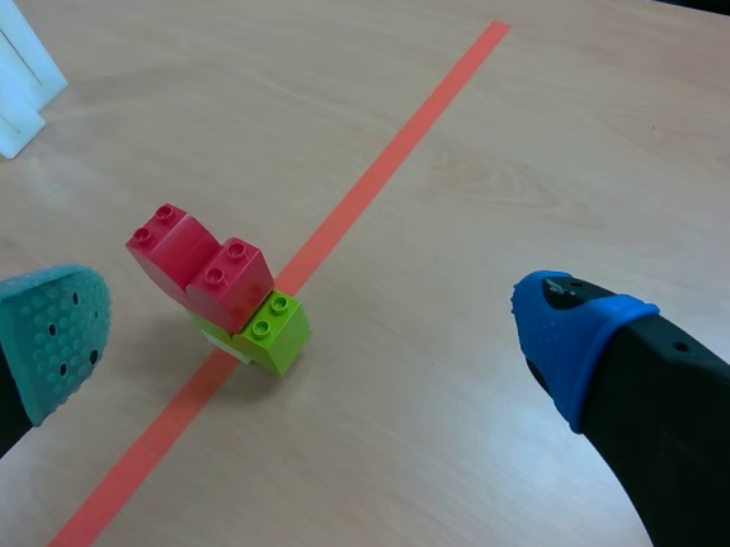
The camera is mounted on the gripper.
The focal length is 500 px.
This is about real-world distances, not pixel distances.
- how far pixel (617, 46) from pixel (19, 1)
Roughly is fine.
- Approximately 69 centimetres
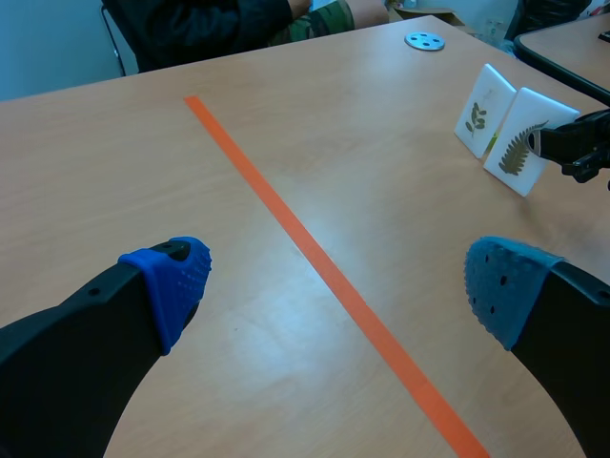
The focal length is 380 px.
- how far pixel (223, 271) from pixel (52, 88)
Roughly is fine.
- Approximately 91 centimetres
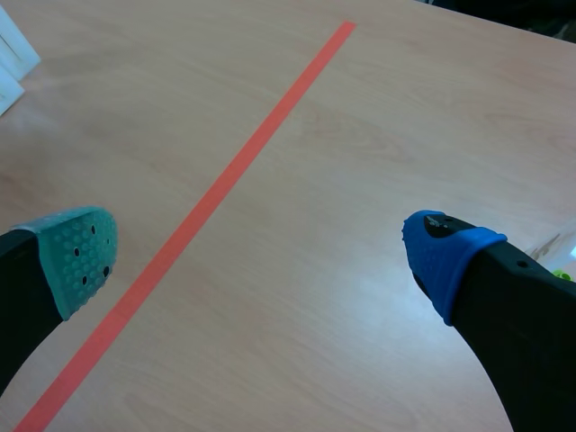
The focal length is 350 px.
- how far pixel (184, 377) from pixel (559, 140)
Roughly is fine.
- Approximately 46 centimetres
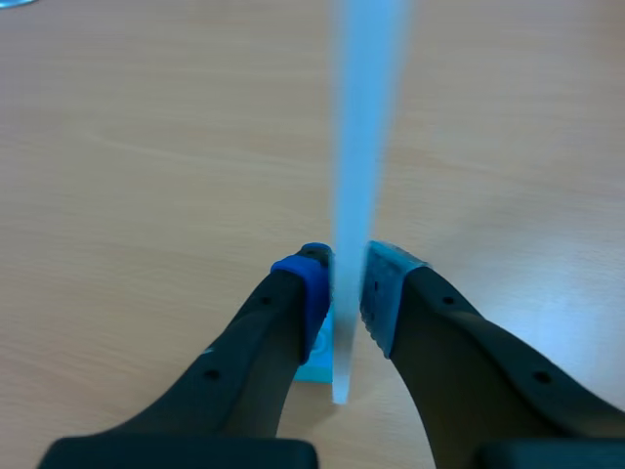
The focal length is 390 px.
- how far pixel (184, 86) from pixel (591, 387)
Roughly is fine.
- Approximately 30 centimetres
